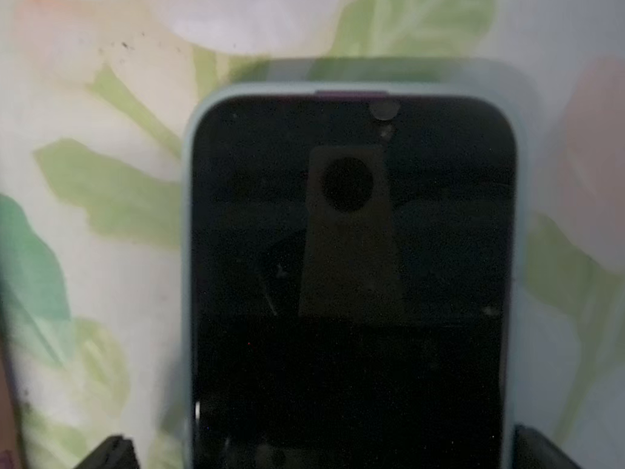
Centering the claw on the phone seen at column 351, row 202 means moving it 0.3 inches to the right and 1.9 inches up.
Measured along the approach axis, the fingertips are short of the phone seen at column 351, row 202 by 0.9 inches.
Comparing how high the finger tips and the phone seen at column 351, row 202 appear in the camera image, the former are lower.
